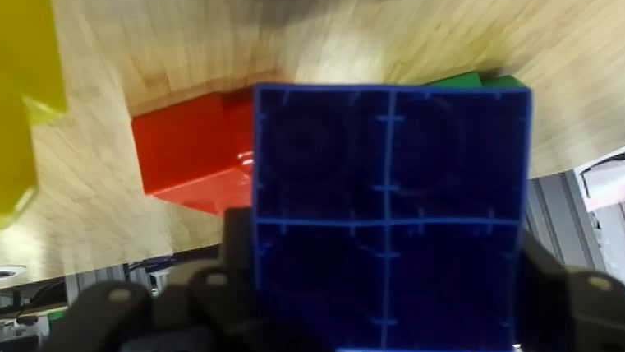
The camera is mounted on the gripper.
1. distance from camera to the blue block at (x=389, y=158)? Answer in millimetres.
136 mm
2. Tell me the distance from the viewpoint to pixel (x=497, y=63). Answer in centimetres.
26.9 cm
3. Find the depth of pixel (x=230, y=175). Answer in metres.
0.225 m
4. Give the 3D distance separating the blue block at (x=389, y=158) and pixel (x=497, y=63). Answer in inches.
6.0 in
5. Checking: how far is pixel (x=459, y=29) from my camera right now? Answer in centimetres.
21.9 cm
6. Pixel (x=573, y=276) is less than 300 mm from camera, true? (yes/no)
yes
